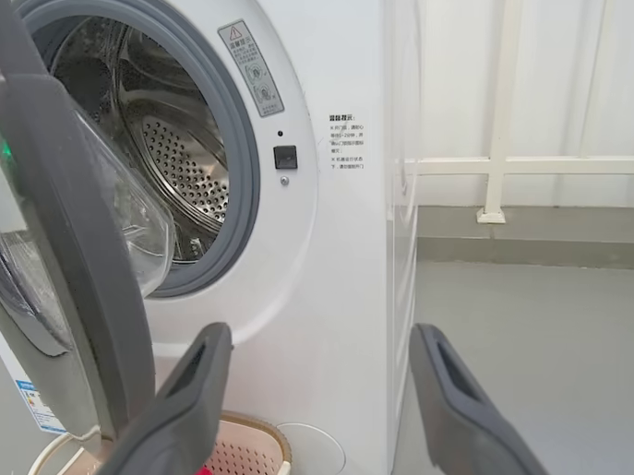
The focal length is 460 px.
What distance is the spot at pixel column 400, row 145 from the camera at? 446 mm.
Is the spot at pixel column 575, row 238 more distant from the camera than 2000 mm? No.
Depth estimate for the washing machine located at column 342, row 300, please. 434 mm.
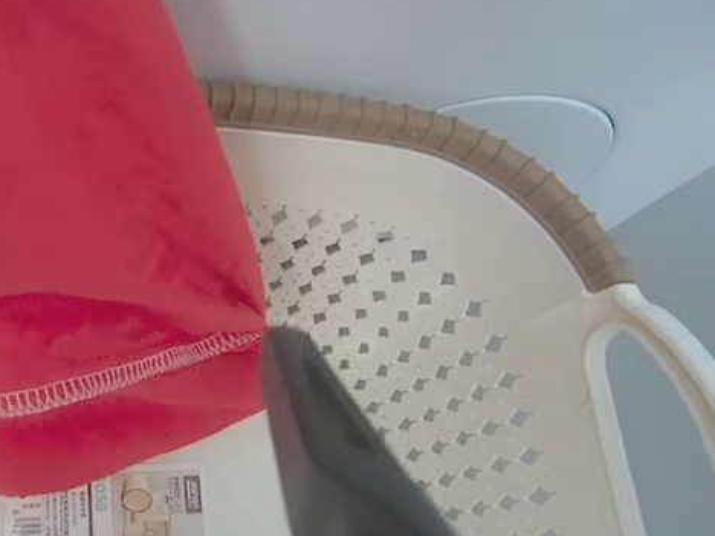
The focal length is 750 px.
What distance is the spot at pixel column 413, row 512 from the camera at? 77 mm.
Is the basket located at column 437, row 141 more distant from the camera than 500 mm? No.
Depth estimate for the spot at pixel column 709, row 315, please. 392 mm.
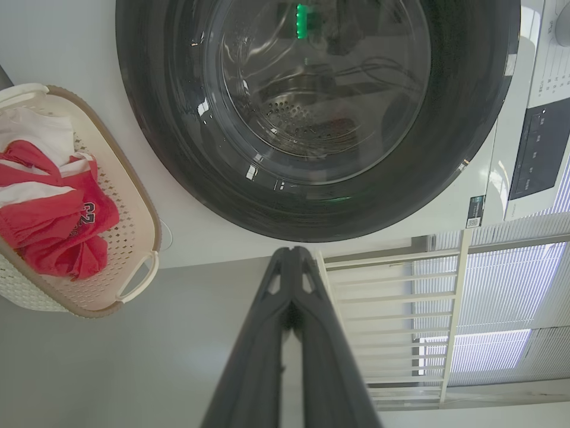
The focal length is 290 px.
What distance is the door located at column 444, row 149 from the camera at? 370 mm.
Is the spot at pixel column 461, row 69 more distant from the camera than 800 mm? No.
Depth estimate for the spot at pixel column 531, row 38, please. 315 mm.
